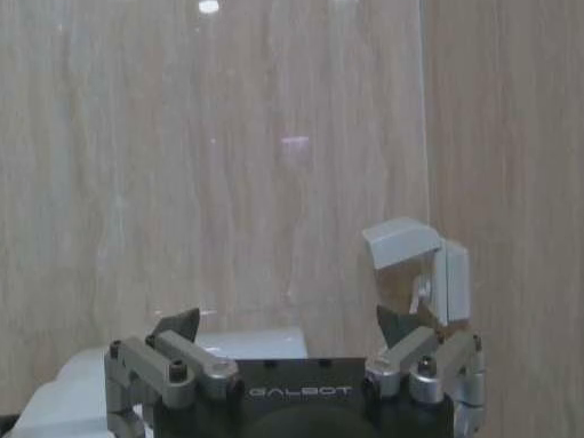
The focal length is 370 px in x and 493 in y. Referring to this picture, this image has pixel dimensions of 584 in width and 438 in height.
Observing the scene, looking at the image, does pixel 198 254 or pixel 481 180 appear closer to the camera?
pixel 481 180

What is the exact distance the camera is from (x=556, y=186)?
0.409 m

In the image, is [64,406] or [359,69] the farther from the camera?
[359,69]

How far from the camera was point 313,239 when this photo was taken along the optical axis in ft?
2.426

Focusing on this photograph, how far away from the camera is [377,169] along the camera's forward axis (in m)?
0.736

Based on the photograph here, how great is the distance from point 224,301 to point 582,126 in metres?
0.589

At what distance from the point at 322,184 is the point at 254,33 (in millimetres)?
256

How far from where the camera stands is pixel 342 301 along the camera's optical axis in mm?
747

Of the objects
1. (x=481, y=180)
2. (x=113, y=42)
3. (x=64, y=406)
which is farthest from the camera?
(x=113, y=42)

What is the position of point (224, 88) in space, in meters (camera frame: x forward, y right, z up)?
(0.714, -0.133, 0.190)

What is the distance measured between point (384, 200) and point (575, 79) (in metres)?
0.387

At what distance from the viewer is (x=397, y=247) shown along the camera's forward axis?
0.614 m

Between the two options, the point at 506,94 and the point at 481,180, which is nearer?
the point at 506,94

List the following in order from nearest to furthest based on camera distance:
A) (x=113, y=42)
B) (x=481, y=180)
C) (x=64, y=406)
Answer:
(x=64, y=406) < (x=481, y=180) < (x=113, y=42)

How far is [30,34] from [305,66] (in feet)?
1.778

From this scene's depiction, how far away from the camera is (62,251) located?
0.722m

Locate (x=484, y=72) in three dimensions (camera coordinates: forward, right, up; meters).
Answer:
(0.528, 0.267, 0.154)

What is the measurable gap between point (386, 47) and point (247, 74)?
273 mm

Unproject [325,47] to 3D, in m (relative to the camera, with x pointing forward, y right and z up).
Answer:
(0.718, 0.062, 0.249)

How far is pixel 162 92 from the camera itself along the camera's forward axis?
0.710 m

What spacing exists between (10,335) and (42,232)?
173 mm

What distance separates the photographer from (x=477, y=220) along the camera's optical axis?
576 millimetres

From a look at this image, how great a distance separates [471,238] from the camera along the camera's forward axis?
59.5 cm
